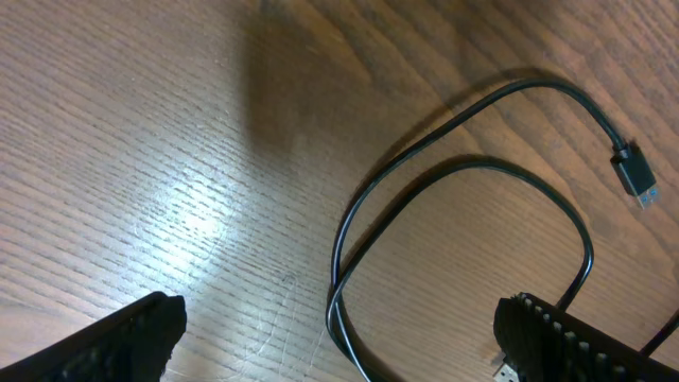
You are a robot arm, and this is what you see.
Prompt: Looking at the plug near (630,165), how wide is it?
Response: It measures about 1.8 cm.

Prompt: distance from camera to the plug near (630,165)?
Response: Maybe 19.5 cm.

